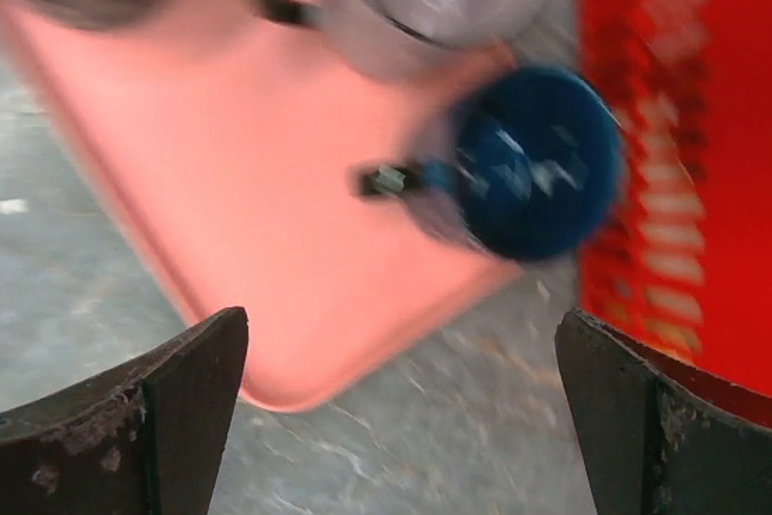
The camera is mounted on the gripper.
Suppose the image were accidentally flipped top-to-bottom. On which side of centre would the red basket located at 720,21 then be, right or left?
right
If an object at the centre and the navy mug located at 508,176 were listed from right to left, would the navy mug located at 508,176 be listed after or before the centre object?
before
